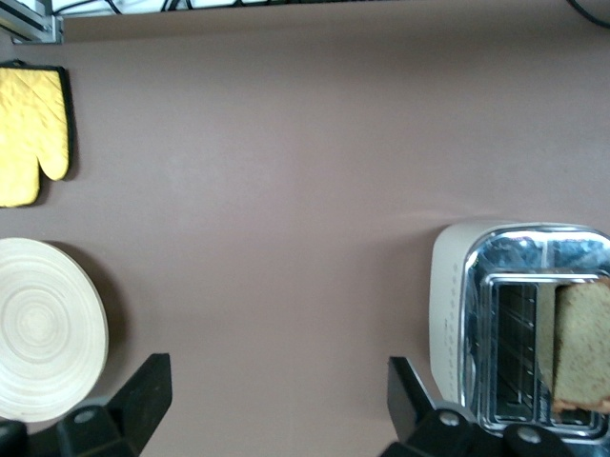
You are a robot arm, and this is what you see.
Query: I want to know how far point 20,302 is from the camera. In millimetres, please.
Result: Around 605mm
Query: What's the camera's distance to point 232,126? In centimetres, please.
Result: Around 56.5cm
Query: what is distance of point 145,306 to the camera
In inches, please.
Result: Around 23.5in
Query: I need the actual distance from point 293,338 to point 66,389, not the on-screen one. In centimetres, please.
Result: Around 38.7cm
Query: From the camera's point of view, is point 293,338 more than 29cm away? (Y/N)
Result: Y
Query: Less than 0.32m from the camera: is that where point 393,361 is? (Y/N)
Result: Y
